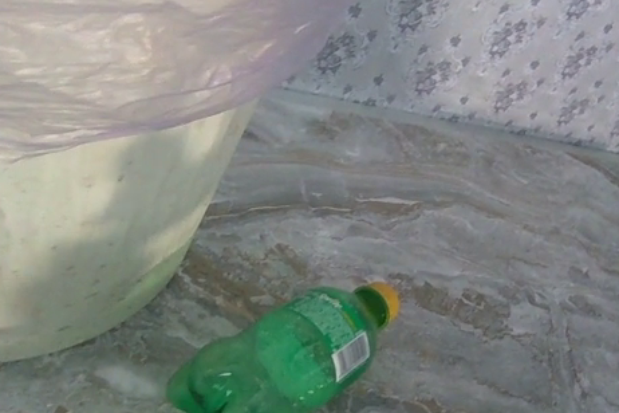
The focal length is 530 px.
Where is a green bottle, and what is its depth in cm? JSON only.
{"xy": [252, 381], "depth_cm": 25.1}
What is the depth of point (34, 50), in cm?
9.9
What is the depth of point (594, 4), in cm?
54.3
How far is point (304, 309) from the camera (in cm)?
29.5
